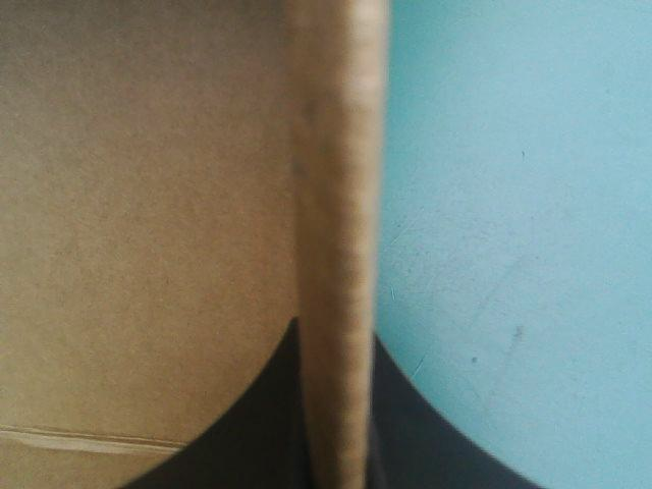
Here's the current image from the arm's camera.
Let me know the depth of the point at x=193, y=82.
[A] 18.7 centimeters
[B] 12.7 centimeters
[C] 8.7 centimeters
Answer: [A]
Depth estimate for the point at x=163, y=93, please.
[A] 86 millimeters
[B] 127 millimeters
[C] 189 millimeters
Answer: [C]
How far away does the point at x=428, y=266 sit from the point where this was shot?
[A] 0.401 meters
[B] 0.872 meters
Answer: [A]
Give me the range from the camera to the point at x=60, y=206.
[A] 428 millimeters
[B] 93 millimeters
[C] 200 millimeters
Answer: [C]
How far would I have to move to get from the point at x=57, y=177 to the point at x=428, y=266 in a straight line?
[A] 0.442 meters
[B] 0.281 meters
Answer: [B]
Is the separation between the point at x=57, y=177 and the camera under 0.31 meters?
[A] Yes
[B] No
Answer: [A]
